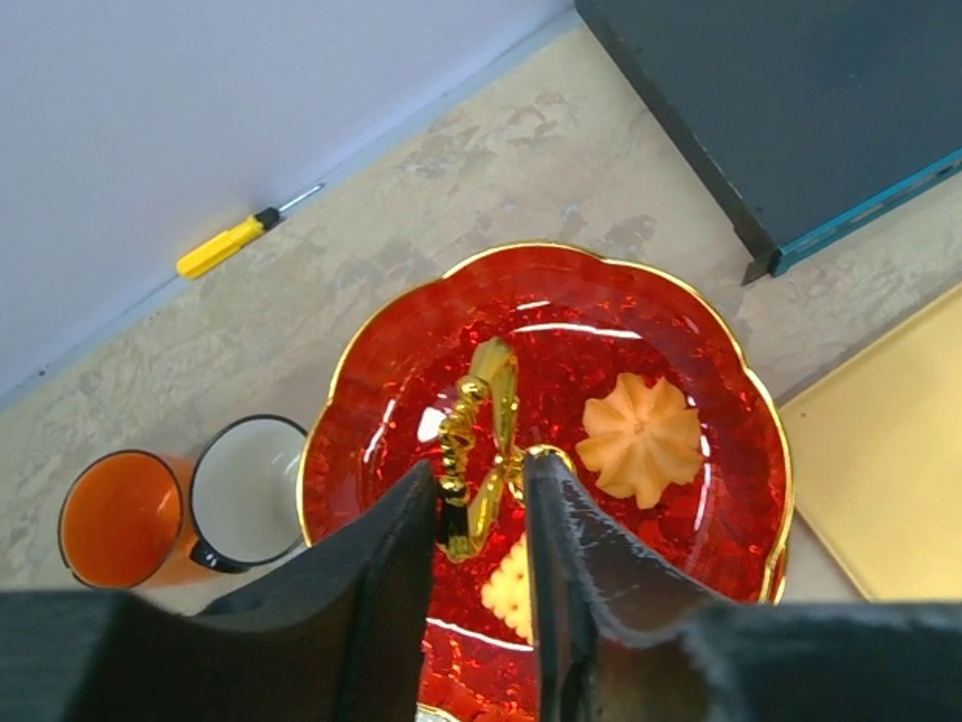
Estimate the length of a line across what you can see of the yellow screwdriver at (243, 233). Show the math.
Real span ≈ 14.1 cm
Edge pixels: (180, 272), (323, 185)
Span in pixels = √((323 − 180)² + (272 − 185)²) = 167 px
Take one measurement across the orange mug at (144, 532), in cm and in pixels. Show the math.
Real span ≈ 8.8 cm
Edge pixels: (132, 448), (153, 585)
Span in pixels = √((153 − 132)² + (585 − 448)²) = 139 px
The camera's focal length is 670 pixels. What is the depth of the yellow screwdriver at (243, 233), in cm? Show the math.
Depth = focal length × real span / span in pixels = 670 × 14.1 / 167 = 56.6 cm
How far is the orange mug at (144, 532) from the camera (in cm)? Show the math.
Depth = focal length × real span / span in pixels = 670 × 8.8 / 139 = 42.4 cm
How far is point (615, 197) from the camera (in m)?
0.505
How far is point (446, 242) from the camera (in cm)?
52.1
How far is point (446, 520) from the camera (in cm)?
12.8
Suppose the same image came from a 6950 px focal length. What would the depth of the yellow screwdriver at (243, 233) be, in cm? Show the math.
Depth = focal length × real span / span in pixels = 6950 × 14.1 / 167 = 586.8 cm
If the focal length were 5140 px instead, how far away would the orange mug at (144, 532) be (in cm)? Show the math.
Depth = focal length × real span / span in pixels = 5140 × 8.8 / 139 = 325.4 cm
